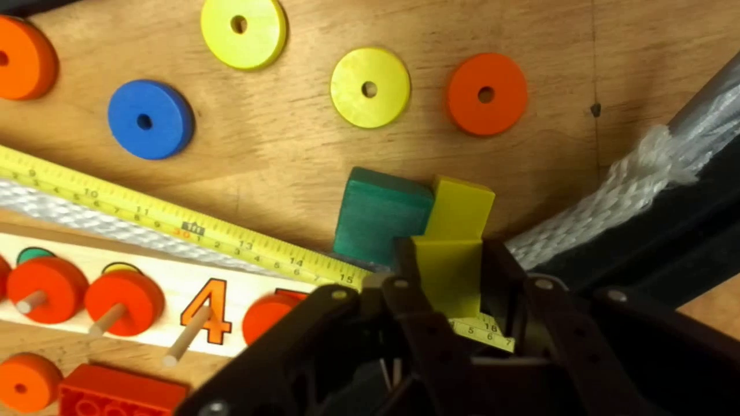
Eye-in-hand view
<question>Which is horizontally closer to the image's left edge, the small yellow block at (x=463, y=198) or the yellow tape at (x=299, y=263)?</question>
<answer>the yellow tape</answer>
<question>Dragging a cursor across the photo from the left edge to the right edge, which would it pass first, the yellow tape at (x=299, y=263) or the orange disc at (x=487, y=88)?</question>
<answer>the yellow tape</answer>
